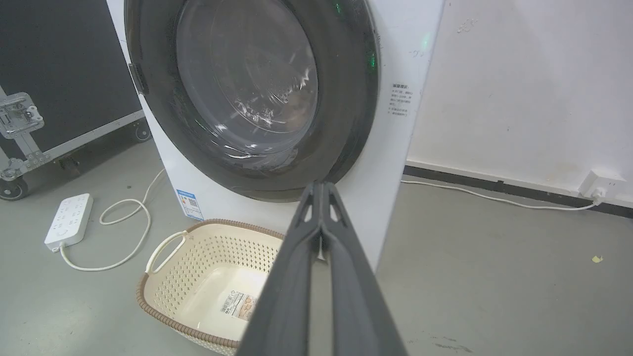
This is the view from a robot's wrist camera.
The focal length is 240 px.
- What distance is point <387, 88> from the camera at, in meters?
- 0.361 m
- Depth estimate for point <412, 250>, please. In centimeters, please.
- 72.2 cm
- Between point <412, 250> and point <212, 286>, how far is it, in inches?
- 22.4 in
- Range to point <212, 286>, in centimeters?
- 61.7 cm
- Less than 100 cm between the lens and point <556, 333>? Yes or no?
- yes
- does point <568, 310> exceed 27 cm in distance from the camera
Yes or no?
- yes
